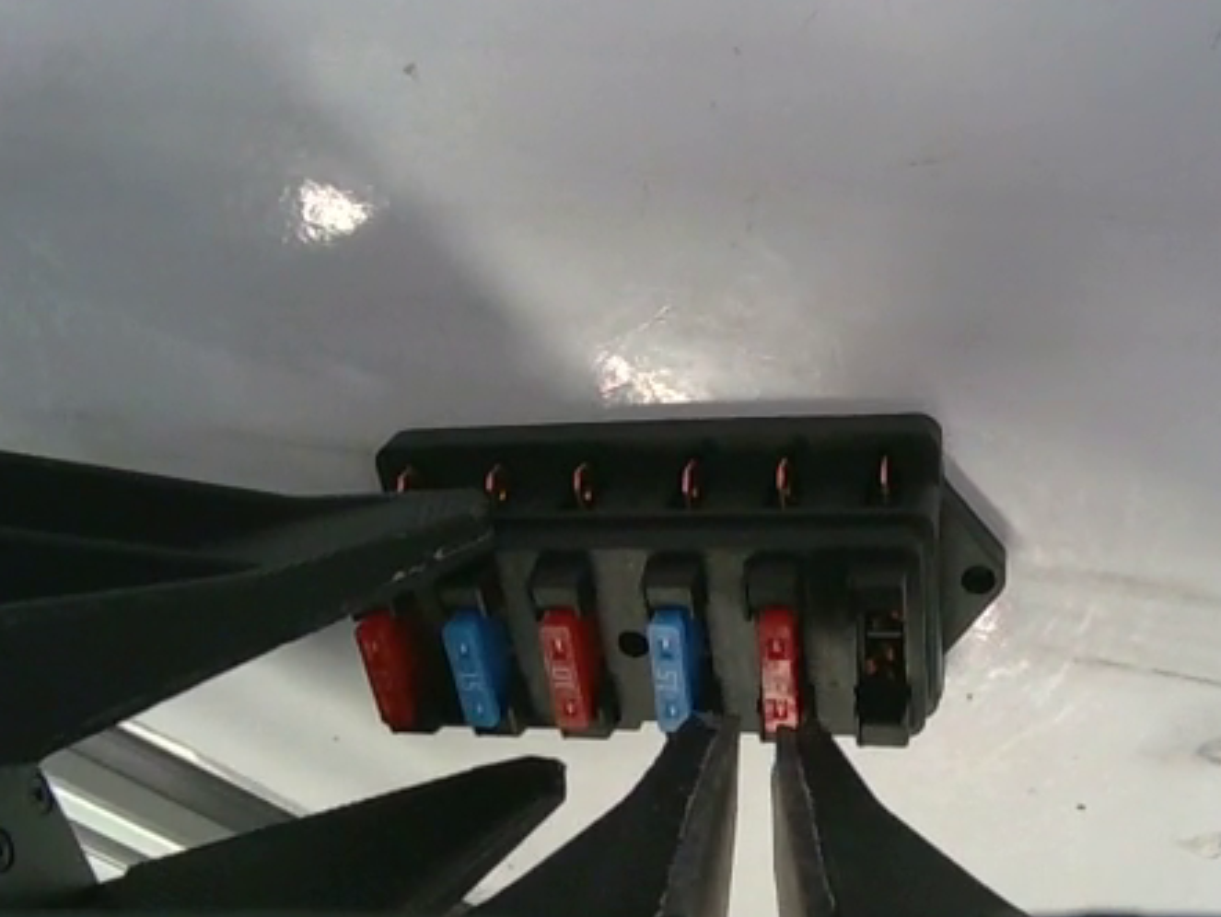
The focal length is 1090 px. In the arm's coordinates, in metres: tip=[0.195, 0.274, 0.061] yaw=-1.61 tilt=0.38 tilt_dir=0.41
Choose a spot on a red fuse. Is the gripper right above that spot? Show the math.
Red fuse: pixel (564, 633)
Spot straight below the gripper: (752, 676)
Offset right in the picture ~ -0.028 m
Offset up in the picture ~ 0.006 m
Picture right, in the arm's axes = (cos(yaw), sin(yaw)) = (cos(-1.61), sin(-1.61)) = (-0.039, -0.999)
Picture up, in the arm's axes = (-sin(yaw), cos(yaw)) = (0.999, -0.039)
Move = offset right * picture right + offset up * picture up = -0.028 * (-0.039, -0.999) + 0.006 * (0.999, -0.039) = (0.007, 0.028) m
New position = tip + move = (0.195, 0.274) + (0.007, 0.028) = (0.202, 0.302) m
Distance to move = sqrt(0.007**2 + 0.028**2) = 0.029 m
Lined up (within 0.02 m)? 0.029 >= 0.02, so no
